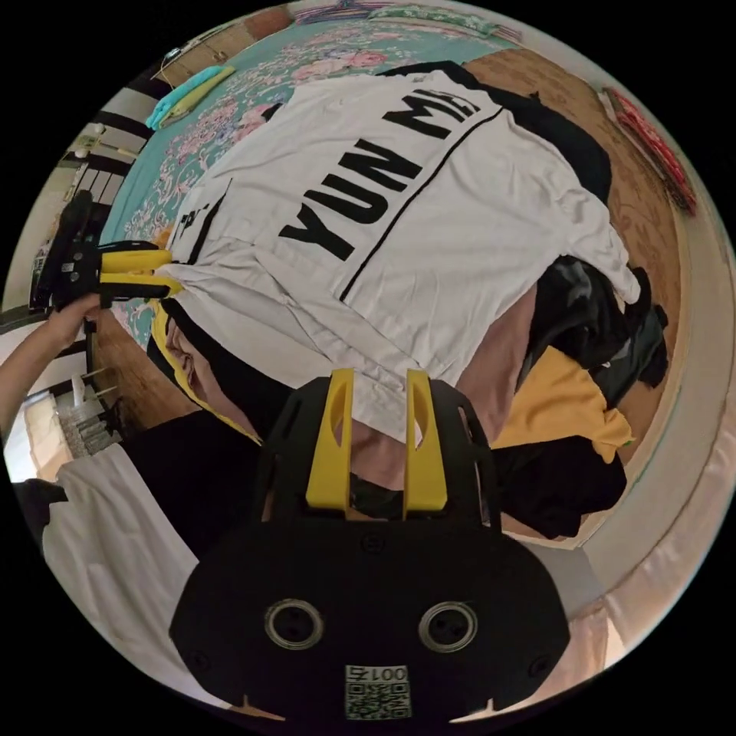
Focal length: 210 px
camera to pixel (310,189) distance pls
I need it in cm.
~24 cm
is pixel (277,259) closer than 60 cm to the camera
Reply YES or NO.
YES
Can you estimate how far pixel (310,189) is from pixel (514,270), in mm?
~317 mm
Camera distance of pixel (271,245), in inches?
~10 in
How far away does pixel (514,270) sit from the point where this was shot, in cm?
~23 cm
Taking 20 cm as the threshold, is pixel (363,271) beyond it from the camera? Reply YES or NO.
YES
